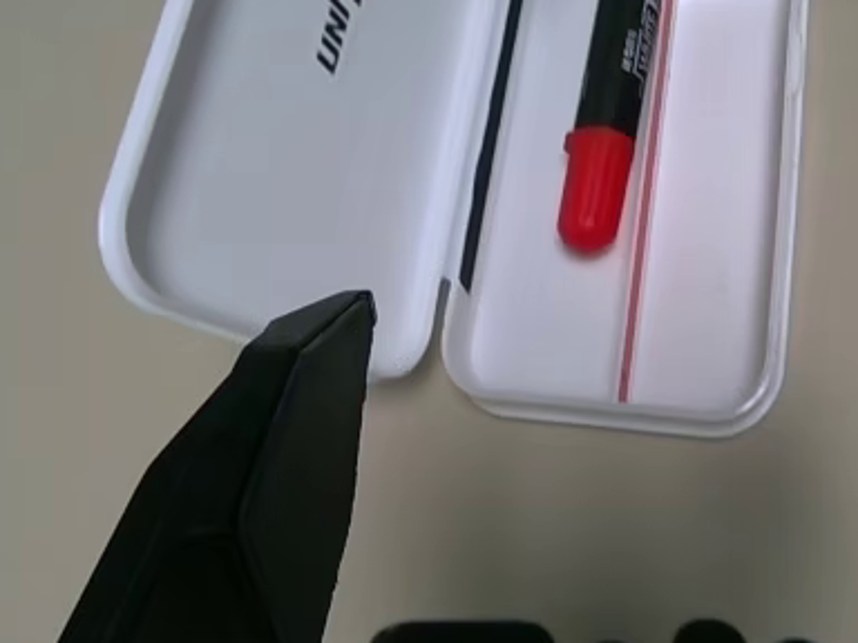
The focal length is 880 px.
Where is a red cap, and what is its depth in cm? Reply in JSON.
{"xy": [602, 155], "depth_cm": 23.8}
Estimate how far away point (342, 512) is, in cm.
11.0
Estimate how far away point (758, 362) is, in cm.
22.8
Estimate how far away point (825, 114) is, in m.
0.249
